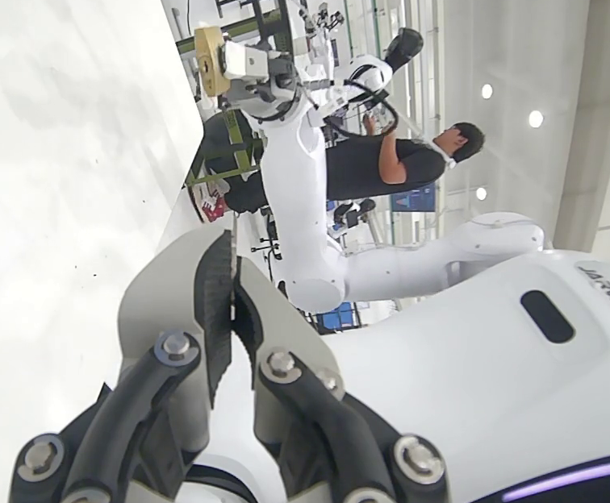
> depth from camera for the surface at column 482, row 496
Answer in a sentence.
Its depth is about 13.9 in.
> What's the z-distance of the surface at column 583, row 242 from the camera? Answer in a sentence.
It's 170.0 in away.
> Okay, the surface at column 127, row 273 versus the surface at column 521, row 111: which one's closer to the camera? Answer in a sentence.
The surface at column 127, row 273 is nearer the lens.
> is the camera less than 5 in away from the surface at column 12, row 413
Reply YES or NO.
NO
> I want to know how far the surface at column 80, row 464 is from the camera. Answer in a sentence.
The surface at column 80, row 464 sits about 2.4 in away.
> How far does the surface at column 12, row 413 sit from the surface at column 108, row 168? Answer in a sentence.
I'd say 10.3 in.
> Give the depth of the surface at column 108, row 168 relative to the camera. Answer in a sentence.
I'd estimate 15.3 in.
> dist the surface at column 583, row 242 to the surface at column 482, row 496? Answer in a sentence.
I get 188.8 in.
